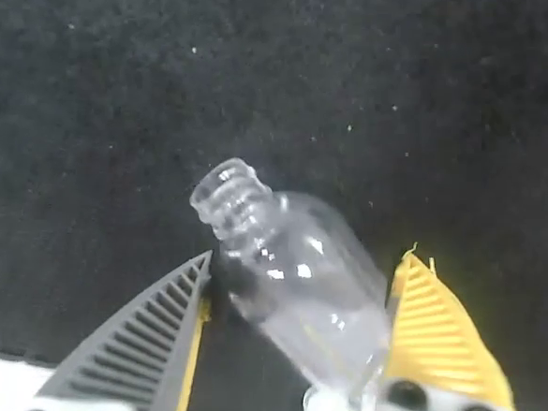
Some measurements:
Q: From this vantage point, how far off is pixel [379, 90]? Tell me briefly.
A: Estimated at 4.5 in.
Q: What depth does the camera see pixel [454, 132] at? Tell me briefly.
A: Maybe 4.8 in.
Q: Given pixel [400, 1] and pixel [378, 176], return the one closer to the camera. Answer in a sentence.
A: Pixel [400, 1] sits closer.
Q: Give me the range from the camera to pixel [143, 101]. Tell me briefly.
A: Maybe 4.7 in.
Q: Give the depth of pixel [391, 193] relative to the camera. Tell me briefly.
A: 5.2 in, roughly.
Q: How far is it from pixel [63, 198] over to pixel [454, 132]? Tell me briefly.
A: Just about 4.8 in.
